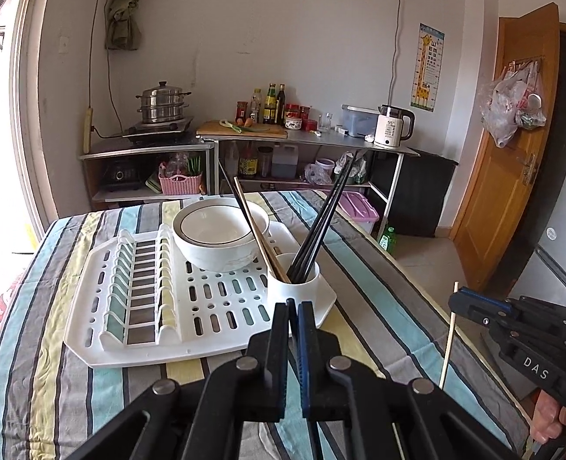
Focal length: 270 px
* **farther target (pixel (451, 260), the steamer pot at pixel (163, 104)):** pixel (451, 260)
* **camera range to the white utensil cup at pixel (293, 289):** 31.2 cm
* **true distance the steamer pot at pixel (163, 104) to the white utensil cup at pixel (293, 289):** 125.5 cm
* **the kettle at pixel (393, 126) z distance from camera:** 124.7 cm
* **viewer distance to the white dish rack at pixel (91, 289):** 33.3 cm
